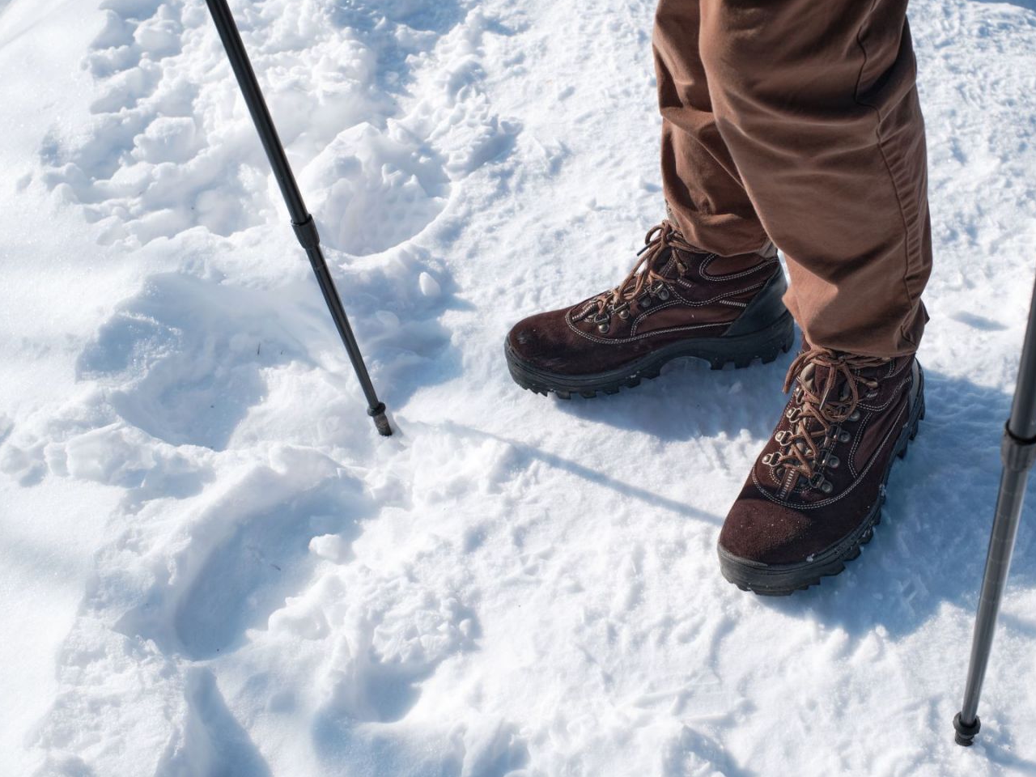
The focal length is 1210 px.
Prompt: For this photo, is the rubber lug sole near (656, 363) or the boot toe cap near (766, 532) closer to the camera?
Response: the boot toe cap

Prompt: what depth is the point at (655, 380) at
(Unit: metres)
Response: 1.37 m

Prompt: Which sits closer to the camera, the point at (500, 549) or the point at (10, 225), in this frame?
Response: the point at (500, 549)

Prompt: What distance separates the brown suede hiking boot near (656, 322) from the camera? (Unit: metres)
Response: 1.33 m

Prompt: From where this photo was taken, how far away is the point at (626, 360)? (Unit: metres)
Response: 1.34 m

